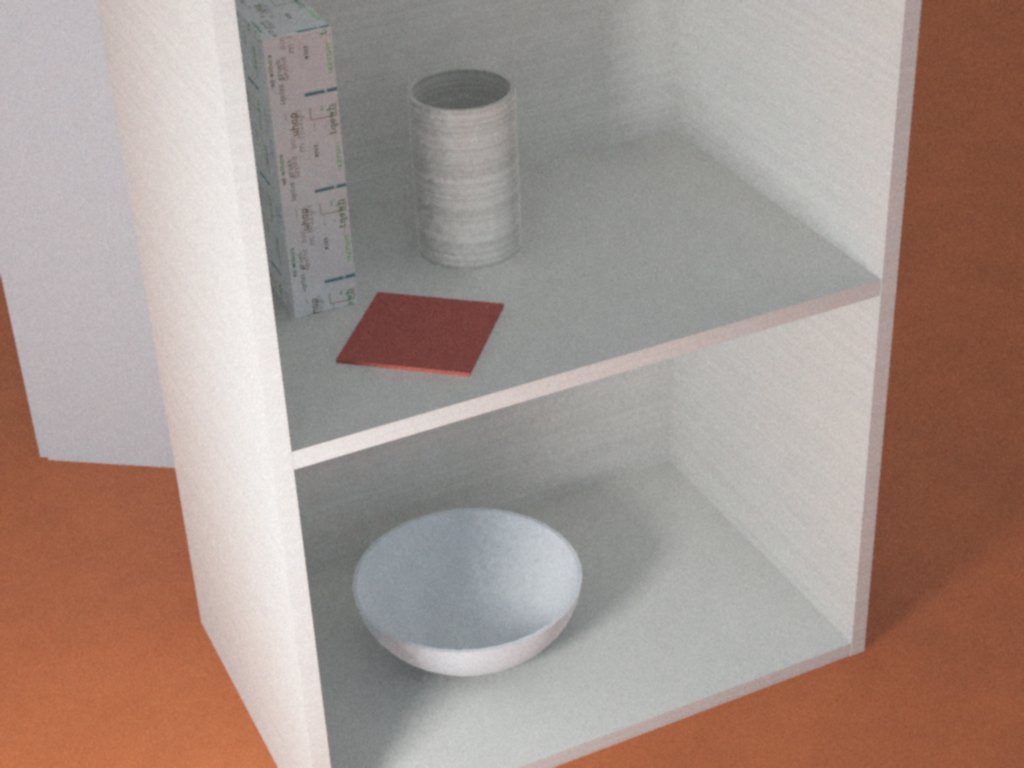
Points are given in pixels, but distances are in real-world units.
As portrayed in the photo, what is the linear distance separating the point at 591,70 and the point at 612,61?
1.7 cm

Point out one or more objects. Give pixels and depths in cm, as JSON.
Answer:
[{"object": "tile", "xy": [421, 334], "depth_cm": 107.3}, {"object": "box", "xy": [298, 153], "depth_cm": 104.5}]

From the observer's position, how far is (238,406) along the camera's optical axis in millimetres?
1015

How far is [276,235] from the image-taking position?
1.09 meters

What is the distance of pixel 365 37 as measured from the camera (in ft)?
3.82

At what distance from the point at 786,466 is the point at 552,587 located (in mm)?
188

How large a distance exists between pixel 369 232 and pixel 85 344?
1.195 feet

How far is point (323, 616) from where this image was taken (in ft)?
4.32

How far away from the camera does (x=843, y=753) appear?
3.922 ft

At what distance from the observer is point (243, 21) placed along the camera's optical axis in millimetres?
1031

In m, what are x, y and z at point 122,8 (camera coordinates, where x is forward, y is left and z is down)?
(1.015, 0.219, -0.211)

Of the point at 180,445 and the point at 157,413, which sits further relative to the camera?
the point at 157,413

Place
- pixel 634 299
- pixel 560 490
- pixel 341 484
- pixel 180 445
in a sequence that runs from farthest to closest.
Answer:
pixel 560 490 → pixel 341 484 → pixel 180 445 → pixel 634 299

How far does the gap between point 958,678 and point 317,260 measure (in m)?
0.54

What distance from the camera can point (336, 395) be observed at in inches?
40.36

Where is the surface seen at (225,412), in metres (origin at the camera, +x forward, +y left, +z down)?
(1.052, 0.167, 0.017)

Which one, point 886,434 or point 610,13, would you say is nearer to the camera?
point 610,13

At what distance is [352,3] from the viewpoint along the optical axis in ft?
3.77
